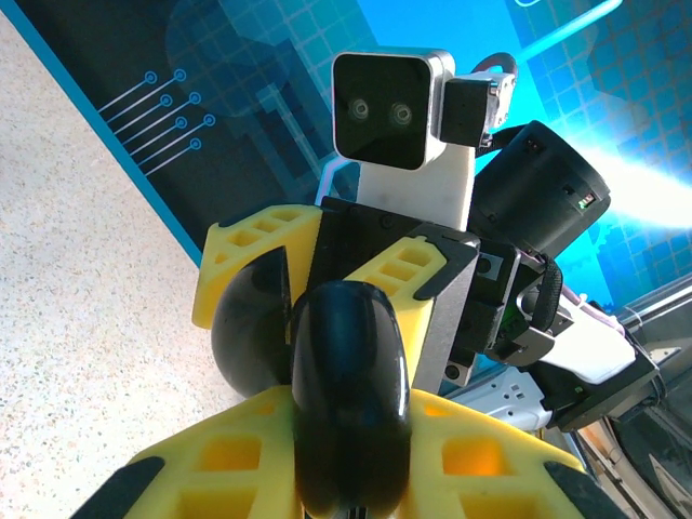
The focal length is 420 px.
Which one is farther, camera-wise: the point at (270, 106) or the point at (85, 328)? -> The point at (270, 106).
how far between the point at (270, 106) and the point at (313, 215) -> Approximately 535 mm.
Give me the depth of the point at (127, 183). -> Approximately 579 mm.
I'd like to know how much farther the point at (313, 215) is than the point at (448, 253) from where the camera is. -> Approximately 24 mm.
